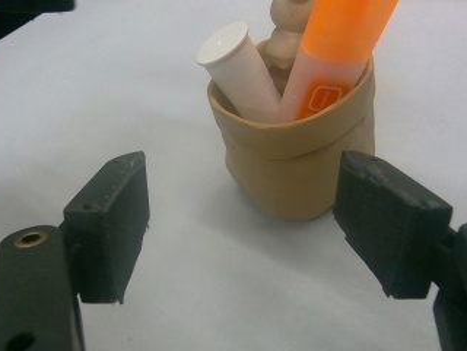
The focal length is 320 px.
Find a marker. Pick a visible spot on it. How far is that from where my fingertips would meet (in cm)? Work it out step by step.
Where the fingertips would meet: pixel (245, 193), depth ≈ 11.2 cm
Marker: pixel (228, 54), depth ≈ 13.3 cm
Ahead = object depth - fingertip depth = 13.3 - 11.2 = 2.1 cm
Right of the fingertips ≈ -0.5 cm
Down from the fingertips ≈ -5.7 cm
Distance = √(ahead² + right² + down²) = √(2.1² + (-0.5)² + (-5.7)²) = 6.1 cm
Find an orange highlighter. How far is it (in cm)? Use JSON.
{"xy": [348, 22], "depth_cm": 11.1}
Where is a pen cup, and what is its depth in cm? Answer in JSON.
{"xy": [280, 157], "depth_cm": 13.7}
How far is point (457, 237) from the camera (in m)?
0.069
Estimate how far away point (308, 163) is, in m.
0.141
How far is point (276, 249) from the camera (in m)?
0.175
